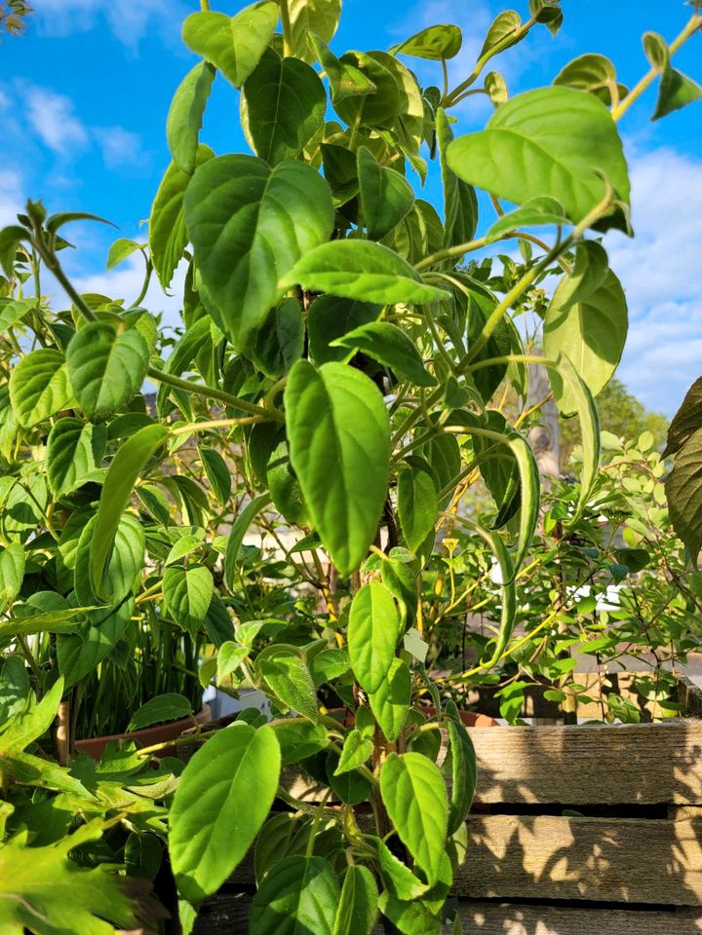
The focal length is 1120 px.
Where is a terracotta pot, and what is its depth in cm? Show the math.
Location: (146, 735)
Edge pixels: (76, 749), (211, 720)
Size in the image = √((211 − 76)² + (749 − 720)²) = 138 px
Physical size ≈ 20.0 cm
Distance from the camera = focal length × physical size / size in the image = 1120 × 20.0 / 138 = 162.3 cm
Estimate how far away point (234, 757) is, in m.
1.039
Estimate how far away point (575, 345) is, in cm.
109.6
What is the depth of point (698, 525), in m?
1.423
